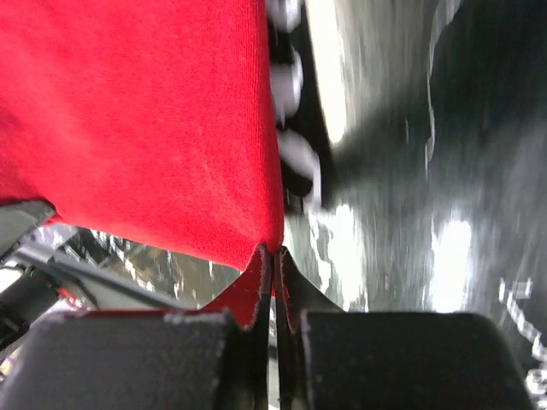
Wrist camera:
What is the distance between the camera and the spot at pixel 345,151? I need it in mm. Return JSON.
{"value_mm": 127}
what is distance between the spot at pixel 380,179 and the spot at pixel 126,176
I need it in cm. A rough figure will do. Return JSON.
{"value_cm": 13}
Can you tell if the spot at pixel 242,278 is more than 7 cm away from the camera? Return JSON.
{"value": true}
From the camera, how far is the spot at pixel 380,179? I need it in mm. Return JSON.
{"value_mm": 127}
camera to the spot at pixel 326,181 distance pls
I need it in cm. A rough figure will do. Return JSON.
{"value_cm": 14}
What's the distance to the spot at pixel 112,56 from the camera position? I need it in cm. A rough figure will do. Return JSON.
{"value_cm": 14}
